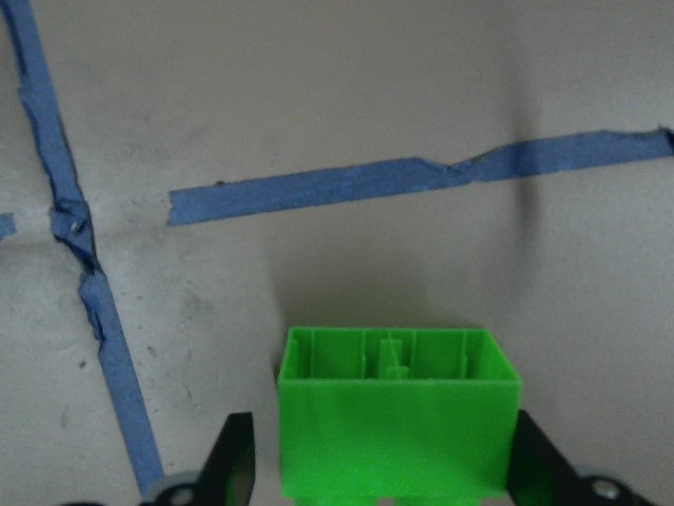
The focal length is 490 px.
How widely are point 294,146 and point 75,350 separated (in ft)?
0.314

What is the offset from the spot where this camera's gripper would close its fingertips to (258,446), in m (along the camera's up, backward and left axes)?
(-0.008, -0.007, 0.039)

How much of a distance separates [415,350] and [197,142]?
3.50 inches

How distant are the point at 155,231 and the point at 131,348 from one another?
40mm

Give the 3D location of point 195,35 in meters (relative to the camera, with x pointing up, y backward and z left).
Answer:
(0.057, -0.129, 0.038)

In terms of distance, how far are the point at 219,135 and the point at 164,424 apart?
0.097 meters

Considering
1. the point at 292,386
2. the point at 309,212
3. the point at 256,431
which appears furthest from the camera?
the point at 256,431

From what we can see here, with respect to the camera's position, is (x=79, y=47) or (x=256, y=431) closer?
(x=79, y=47)

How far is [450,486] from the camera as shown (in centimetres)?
13.3

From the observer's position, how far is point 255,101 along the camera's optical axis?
13.4 cm

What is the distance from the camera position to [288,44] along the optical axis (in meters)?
0.130

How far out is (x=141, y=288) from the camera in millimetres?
150

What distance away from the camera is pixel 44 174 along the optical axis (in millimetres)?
139

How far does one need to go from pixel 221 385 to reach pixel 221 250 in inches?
1.81

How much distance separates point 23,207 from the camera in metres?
0.142

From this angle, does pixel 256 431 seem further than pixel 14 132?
Yes

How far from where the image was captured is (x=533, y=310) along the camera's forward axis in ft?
0.504

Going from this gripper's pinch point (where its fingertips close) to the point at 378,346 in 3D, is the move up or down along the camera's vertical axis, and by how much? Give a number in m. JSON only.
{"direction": "up", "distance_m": 0.029}

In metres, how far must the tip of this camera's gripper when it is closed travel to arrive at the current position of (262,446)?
0.039

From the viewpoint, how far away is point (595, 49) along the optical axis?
13.1 centimetres

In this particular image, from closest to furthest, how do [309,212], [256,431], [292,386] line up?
1. [292,386]
2. [309,212]
3. [256,431]

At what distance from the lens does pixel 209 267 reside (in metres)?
0.148

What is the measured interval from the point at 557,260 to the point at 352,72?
3.26 inches

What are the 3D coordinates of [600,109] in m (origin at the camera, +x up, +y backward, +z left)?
(0.040, -0.136, -0.073)

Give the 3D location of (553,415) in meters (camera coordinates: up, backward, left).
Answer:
(-0.055, -0.165, -0.072)

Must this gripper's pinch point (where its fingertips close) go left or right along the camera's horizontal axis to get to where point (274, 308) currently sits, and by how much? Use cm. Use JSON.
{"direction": "left", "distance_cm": 3.2}
